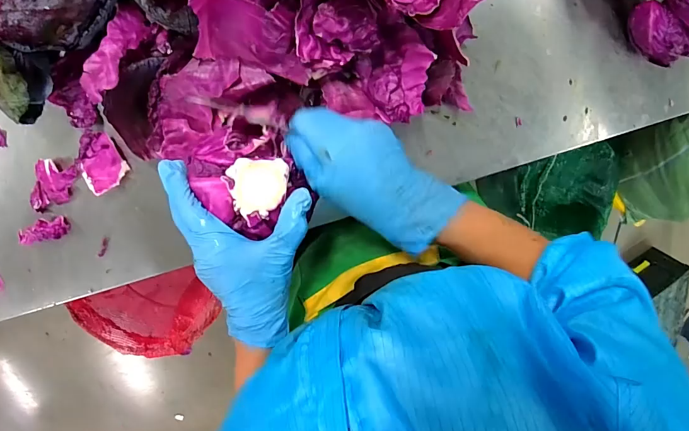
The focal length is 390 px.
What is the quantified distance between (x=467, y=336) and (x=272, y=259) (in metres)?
0.161

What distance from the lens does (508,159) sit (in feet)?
1.448

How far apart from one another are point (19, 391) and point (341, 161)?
2019 millimetres

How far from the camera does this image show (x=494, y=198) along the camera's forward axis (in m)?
1.147

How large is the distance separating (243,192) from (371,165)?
10.0cm

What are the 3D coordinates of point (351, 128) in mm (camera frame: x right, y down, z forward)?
(7, -66, 295)

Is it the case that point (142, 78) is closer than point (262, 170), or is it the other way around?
point (262, 170)

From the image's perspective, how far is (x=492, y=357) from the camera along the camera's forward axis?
0.199m

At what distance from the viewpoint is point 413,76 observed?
369 millimetres

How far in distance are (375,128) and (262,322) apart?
18.4 centimetres

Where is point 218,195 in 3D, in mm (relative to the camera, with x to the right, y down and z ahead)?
(-100, -17, 297)

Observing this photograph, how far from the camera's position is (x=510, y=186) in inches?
41.33

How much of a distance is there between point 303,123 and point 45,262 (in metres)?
0.393

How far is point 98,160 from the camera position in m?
0.362

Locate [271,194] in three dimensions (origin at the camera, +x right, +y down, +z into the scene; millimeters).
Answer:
(-56, -17, 296)

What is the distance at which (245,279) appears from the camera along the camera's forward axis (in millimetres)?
298

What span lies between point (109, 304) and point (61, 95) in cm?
115.1

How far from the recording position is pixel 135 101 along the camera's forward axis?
0.347 meters

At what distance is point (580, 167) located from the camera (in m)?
0.935
